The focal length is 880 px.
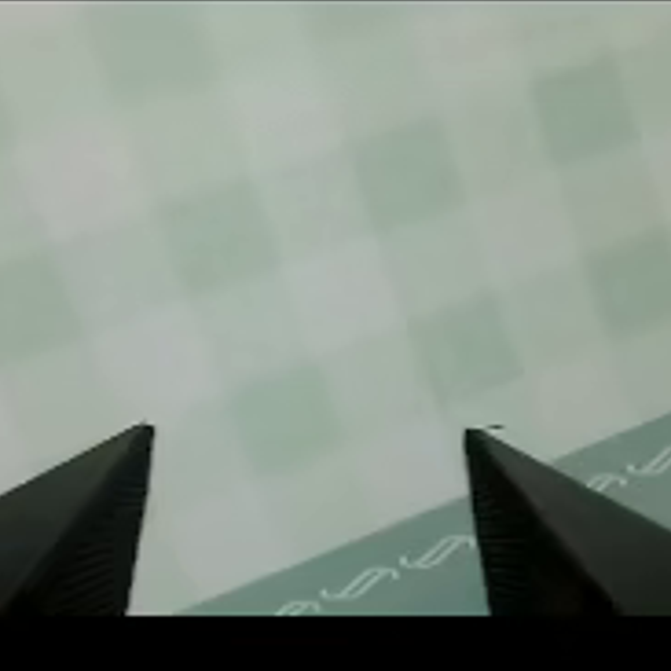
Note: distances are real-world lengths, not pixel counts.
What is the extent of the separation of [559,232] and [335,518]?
0.476ft

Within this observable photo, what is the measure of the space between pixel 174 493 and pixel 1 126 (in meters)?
0.150

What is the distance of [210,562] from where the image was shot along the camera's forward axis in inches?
13.58

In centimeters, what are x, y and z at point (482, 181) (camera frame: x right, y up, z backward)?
(5.8, 6.1, -34.6)

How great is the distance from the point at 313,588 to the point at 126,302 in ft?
0.444

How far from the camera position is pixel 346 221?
0.338 meters

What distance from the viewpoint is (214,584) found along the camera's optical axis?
346 mm

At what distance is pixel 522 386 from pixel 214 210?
142 mm

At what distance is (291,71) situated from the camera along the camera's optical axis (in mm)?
328

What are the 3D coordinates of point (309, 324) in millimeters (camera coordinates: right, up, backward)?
(-10, 4, -340)

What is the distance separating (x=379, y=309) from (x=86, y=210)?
0.117m

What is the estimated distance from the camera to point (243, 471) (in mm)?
342

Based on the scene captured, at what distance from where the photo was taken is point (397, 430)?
13.83 inches

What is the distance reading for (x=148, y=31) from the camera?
31.6cm

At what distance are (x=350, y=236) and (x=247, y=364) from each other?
2.49 inches

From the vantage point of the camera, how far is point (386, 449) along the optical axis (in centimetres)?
35.1

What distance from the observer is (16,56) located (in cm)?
30.9

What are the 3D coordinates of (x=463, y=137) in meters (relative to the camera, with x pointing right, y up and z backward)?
(0.050, 0.077, -0.343)
